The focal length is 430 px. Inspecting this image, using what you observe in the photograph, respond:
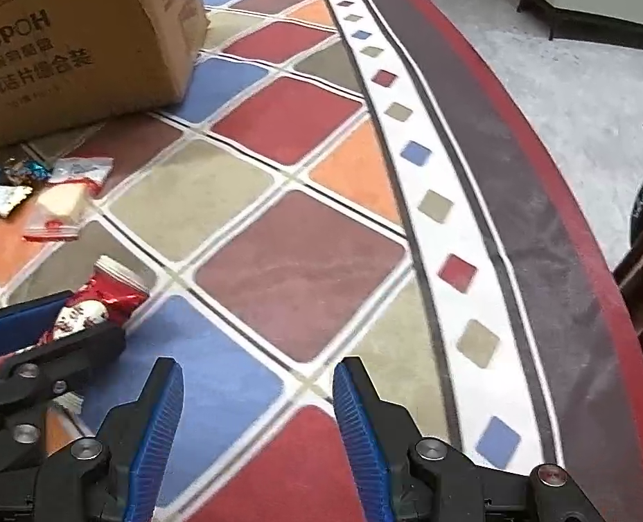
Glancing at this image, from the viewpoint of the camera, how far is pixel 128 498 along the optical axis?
0.064 m

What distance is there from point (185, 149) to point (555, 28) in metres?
2.162

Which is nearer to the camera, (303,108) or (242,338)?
(242,338)

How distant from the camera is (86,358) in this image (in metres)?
0.131

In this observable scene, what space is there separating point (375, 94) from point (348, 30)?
3.82 inches

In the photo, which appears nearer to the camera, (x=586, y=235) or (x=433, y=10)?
(x=586, y=235)

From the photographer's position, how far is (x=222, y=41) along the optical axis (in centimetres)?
31.1

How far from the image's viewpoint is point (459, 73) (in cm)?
25.0

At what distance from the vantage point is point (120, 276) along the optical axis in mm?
157

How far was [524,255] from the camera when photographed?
6.81 inches

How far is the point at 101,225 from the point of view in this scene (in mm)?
203

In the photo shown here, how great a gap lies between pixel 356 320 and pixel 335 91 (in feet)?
0.508

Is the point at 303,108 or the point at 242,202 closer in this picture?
the point at 242,202

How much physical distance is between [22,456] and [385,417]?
89 mm

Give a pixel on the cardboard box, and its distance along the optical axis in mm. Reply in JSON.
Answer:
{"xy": [58, 25], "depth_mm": 187}

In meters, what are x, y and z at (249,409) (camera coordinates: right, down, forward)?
(-0.025, 0.054, 0.146)

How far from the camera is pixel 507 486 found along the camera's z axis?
7.6cm

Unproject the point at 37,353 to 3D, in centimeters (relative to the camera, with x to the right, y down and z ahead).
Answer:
(-9.0, 3.1, 11.3)
